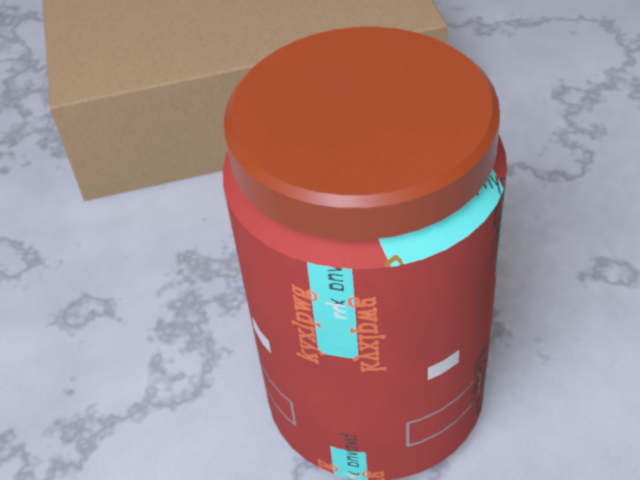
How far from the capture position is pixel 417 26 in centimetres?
38.9

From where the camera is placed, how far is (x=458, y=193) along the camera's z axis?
0.729 feet

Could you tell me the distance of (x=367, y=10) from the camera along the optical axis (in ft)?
1.31

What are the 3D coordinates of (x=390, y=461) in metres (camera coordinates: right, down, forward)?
(0.022, 0.070, 0.294)

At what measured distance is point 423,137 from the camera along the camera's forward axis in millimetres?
226

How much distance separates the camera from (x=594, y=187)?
393 mm

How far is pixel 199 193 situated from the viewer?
40.8 cm

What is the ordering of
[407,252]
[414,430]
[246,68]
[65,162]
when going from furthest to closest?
1. [65,162]
2. [246,68]
3. [414,430]
4. [407,252]

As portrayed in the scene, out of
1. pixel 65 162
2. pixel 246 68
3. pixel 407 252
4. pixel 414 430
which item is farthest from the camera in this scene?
pixel 65 162

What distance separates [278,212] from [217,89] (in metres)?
0.17

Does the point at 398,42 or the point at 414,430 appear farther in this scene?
the point at 414,430

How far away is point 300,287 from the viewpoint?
0.778 ft

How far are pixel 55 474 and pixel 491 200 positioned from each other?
7.16 inches

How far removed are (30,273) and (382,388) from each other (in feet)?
0.60

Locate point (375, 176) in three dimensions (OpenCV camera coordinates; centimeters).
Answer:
(1.3, -1.5, 21.8)

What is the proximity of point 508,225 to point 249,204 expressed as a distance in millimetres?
173

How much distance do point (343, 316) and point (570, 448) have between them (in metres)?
0.12

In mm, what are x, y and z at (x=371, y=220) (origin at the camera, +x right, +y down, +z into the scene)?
(12, -5, 217)

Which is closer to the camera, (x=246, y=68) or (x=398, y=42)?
(x=398, y=42)

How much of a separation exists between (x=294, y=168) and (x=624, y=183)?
8.57 inches

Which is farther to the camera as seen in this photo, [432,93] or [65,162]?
[65,162]

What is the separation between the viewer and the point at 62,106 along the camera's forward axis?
37.1 cm

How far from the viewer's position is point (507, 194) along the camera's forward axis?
39.4cm
